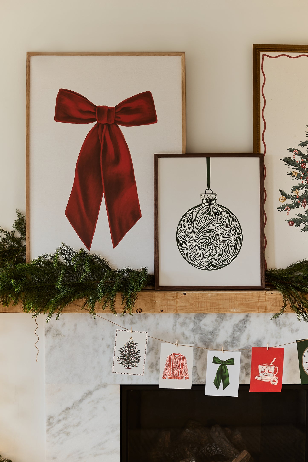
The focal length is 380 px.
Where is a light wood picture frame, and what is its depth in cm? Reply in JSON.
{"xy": [66, 140], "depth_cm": 124.2}
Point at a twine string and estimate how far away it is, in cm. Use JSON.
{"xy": [38, 337], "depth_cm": 126.4}
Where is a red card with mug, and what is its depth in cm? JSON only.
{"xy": [266, 369], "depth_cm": 122.9}
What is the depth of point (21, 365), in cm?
125.8
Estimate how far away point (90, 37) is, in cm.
126.6
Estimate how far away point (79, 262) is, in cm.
117.5
